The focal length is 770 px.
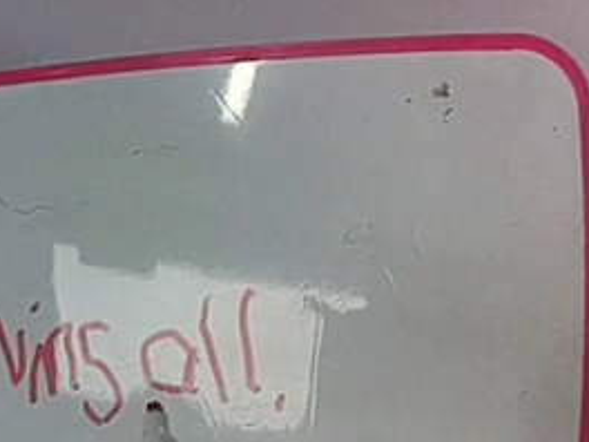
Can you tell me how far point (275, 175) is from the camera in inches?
10.40

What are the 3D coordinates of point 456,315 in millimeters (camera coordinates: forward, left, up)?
(260, -56, -32)

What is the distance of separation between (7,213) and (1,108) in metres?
0.040

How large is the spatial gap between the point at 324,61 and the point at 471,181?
2.54 inches

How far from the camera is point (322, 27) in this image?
675 mm

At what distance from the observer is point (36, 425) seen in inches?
10.87

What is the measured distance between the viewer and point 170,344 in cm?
27.0

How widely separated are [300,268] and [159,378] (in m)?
0.065

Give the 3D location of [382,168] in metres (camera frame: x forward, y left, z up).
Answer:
(0.260, -0.030, 0.018)

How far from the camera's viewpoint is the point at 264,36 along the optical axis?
70.4 cm

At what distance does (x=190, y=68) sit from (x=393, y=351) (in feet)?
0.397

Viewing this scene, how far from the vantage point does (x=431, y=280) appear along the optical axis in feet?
0.855

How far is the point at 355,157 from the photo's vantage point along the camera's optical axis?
261 mm

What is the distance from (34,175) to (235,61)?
0.085m

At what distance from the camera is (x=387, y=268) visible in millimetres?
262

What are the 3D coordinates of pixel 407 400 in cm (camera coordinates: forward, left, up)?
(26.3, -4.0, -6.2)

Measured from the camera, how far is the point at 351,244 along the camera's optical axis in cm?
26.3
